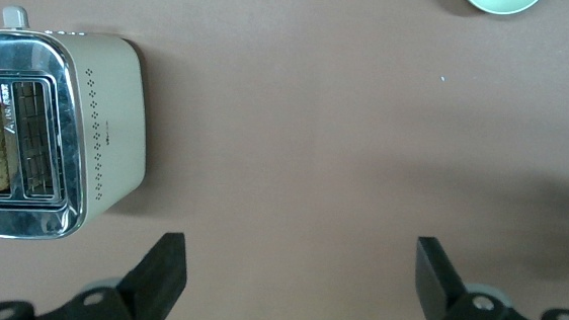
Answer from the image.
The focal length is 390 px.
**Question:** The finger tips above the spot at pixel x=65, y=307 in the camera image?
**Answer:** yes

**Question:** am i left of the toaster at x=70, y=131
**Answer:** no

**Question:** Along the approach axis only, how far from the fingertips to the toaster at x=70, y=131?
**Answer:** 29.1 cm

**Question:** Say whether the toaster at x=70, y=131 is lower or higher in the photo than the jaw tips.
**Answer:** higher

